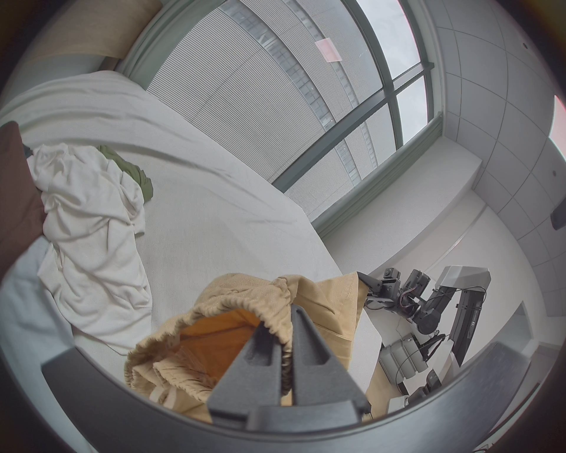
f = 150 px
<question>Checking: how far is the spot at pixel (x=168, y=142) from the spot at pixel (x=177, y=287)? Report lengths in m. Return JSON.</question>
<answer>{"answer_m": 0.49}</answer>
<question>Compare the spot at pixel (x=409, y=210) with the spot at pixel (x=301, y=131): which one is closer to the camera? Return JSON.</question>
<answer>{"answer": "spot at pixel (x=301, y=131)"}</answer>
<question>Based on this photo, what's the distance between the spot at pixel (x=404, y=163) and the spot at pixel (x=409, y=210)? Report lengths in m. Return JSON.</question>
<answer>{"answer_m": 0.64}</answer>
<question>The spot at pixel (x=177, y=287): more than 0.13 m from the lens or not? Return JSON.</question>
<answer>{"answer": true}</answer>
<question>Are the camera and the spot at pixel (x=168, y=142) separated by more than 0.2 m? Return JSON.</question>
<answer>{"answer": true}</answer>
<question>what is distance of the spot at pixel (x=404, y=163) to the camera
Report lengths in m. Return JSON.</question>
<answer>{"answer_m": 1.64}</answer>
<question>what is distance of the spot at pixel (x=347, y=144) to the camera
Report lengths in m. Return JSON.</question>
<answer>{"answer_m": 1.37}</answer>
